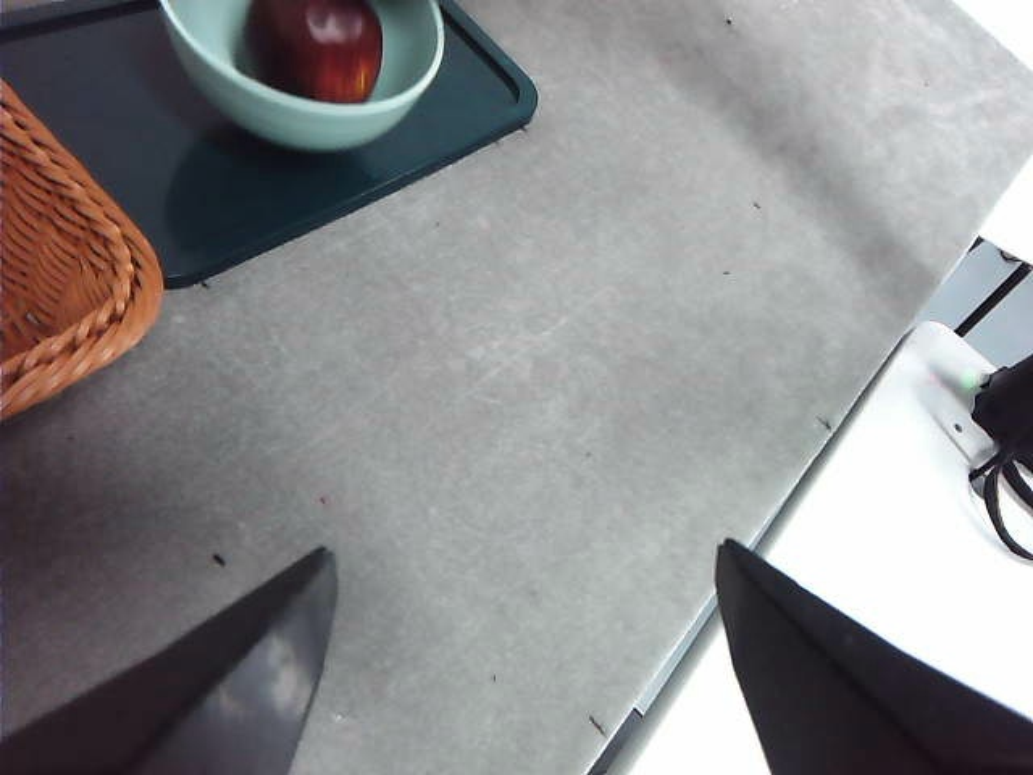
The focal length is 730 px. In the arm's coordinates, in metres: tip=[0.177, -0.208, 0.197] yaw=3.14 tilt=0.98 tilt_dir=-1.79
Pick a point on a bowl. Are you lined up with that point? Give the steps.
Bowl: at (292, 113)
Where the gripper would land if it went straight down: (381, 735)
Error right in the image ≈ -0.071 m
Error up in the image ≈ 0.220 m
Image right, in the arm's axes = (cos(yaw), sin(yaw)) = (cos(3.14), sin(3.14)) = (-1.000, 0.002)
Image up, in the arm's axes = (-sin(yaw), cos(yaw)) = (-0.002, -1.000)
Move = error right * image right + error up * image up = -0.071 * (-1.000, 0.002) + 0.220 * (-0.002, -1.000) = (0.071, -0.220) m
Target = tip + move = (0.177, -0.208) + (0.071, -0.220) = (0.248, -0.428) m
Distance to move = sqrt(0.071^2 + (-0.220)^2) = 0.231 m
Lined up (within 0.02 m)? 0.231 >= 0.02, so no
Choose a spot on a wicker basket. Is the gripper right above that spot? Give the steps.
Wicker basket: at (81, 273)
Where the gripper would land if it went straight down: (381, 735)
Error right in the image ≈ -0.127 m
Error up in the image ≈ 0.132 m
Image right, in the arm's axes = (cos(yaw), sin(yaw)) = (cos(3.14), sin(3.14)) = (-1.000, 0.002)
Image up, in the arm's axes = (-sin(yaw), cos(yaw)) = (-0.002, -1.000)
Move = error right * image right + error up * image up = -0.127 * (-1.000, 0.002) + 0.132 * (-0.002, -1.000) = (0.127, -0.132) m
Target = tip + move = (0.177, -0.208) + (0.127, -0.132) = (0.304, -0.340) m
Distance to move = sqrt(0.127^2 + (-0.132)^2) = 0.183 m
Lined up (within 0.02 m)? 0.183 >= 0.02, so no
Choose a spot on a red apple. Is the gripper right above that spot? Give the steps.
Red apple: at (317, 49)
Where the gripper would land if it went straight down: (381, 735)
Error right in the image ≈ -0.068 m
Error up in the image ≈ 0.263 m
Image right, in the arm's axes = (cos(yaw), sin(yaw)) = (cos(3.14), sin(3.14)) = (-1.000, 0.002)
Image up, in the arm's axes = (-sin(yaw), cos(yaw)) = (-0.002, -1.000)
Move = error right * image right + error up * image up = -0.068 * (-1.000, 0.002) + 0.263 * (-0.002, -1.000) = (0.067, -0.263) m
Target = tip + move = (0.177, -0.208) + (0.067, -0.263) = (0.244, -0.471) m
Distance to move = sqrt(0.067^2 + (-0.263)^2) = 0.271 m
Lined up (within 0.02 m)? 0.271 >= 0.02, so no
